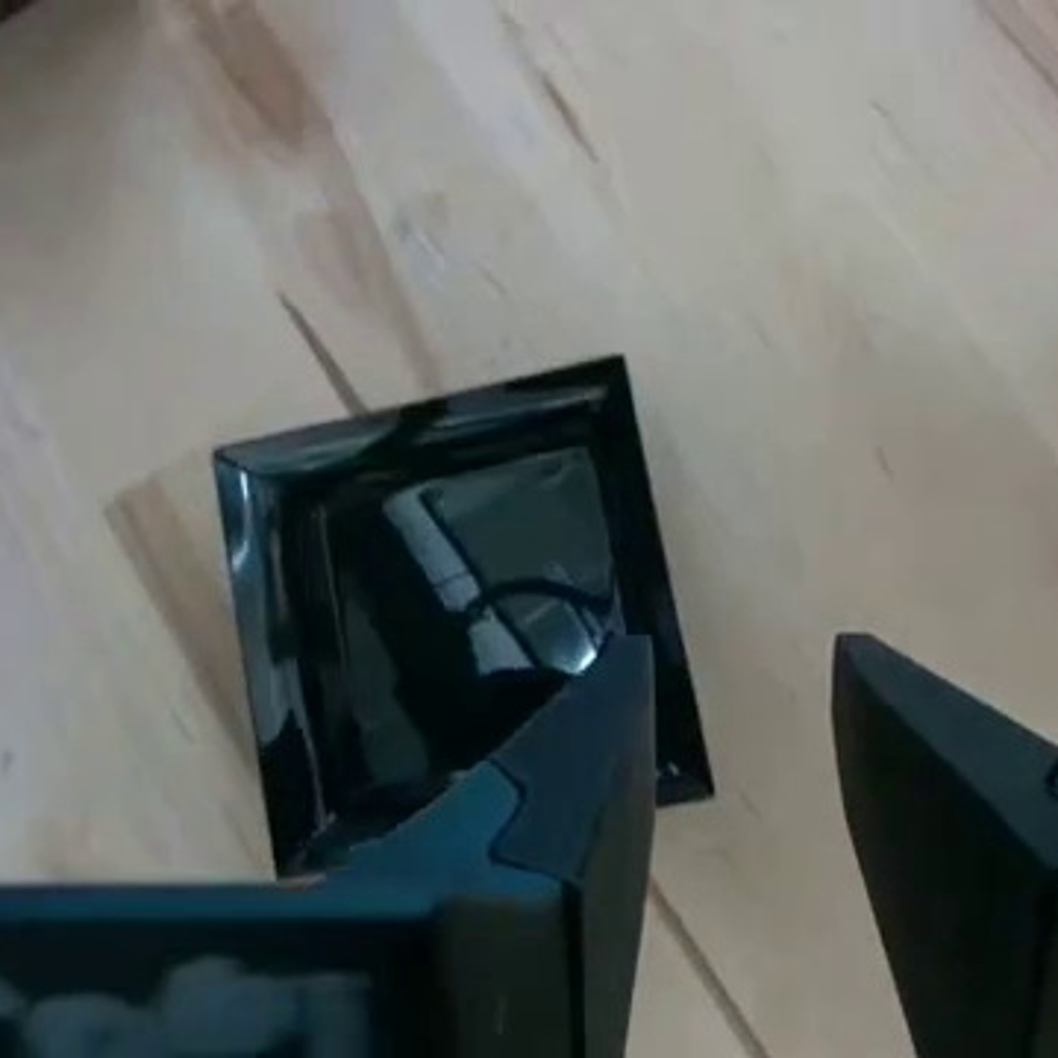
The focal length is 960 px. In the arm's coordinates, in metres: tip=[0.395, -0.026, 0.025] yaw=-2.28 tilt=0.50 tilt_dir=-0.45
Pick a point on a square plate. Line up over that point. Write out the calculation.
Square plate: pixel (686, 762)
Where the gripper would land: (777, 677)
Offset right in the image ≈ -0.012 m
Offset up in the image ≈ -0.012 m
Image right, in the arm's axes = (cos(yaw), sin(yaw)) = (cos(-2.28), sin(-2.28)) = (-0.651, -0.759)
Image up, in the arm's axes = (-sin(yaw), cos(yaw)) = (0.759, -0.651)
Move = offset right * image right + offset up * image up = -0.012 * (-0.651, -0.759) + (-0.012) * (0.759, -0.651) = (-0.001, 0.017) m
Target = tip + move = (0.395, -0.026) + (-0.001, 0.017) = (0.394, -0.009) m
Length of the move = sqrt((-0.001)^2 + 0.017^2) = 0.017 m
Lined up to begin with (within 0.02 m)? 0.017 < 0.02, so yes
